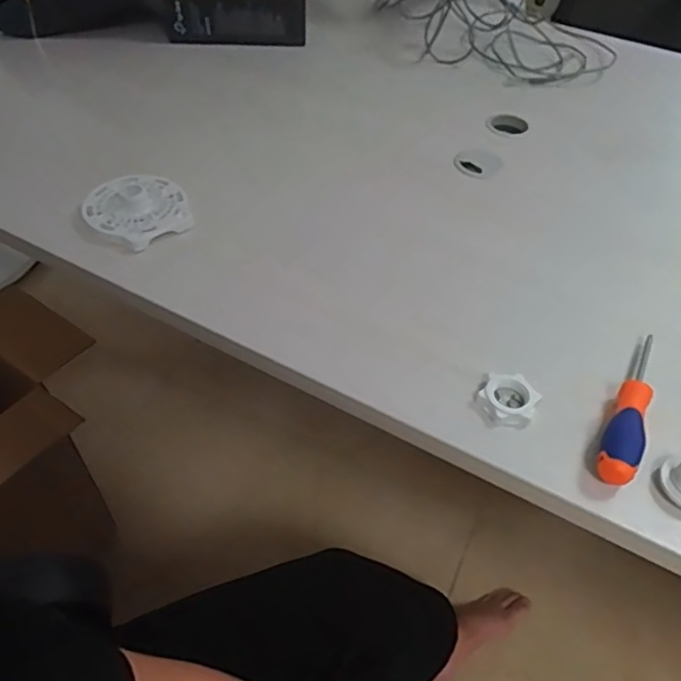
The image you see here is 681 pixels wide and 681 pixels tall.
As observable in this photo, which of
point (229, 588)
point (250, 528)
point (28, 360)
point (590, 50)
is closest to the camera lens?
point (229, 588)

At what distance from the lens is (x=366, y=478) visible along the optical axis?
1.39m

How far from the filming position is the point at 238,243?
28.11 inches

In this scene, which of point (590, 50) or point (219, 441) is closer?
point (590, 50)

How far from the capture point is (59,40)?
1044 mm

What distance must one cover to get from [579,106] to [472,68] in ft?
0.61

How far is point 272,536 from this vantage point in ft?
4.75

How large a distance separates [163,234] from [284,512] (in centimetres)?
93.5

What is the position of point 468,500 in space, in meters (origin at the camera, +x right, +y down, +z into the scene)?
(0.265, 0.331, 1.254)

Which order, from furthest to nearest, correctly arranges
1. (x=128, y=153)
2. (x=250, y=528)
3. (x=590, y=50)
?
(x=250, y=528)
(x=128, y=153)
(x=590, y=50)

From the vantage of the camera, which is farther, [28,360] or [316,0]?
[316,0]

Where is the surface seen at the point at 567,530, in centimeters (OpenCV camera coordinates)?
(43.0, 36.0, 114.8)

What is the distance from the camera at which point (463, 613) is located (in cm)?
118.5

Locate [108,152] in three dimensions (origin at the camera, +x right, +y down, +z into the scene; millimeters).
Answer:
(-485, -393, 1269)

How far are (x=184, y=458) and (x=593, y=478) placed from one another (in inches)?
46.58

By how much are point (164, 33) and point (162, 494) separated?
102.4 cm

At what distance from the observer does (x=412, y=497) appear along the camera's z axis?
132.9cm

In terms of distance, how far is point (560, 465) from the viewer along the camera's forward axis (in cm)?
51.2

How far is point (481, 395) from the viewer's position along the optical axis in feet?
1.81

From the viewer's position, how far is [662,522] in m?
0.48

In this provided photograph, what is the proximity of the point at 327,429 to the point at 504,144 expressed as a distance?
78.6 cm

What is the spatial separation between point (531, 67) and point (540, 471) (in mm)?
799

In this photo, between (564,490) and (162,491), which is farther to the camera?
(162,491)
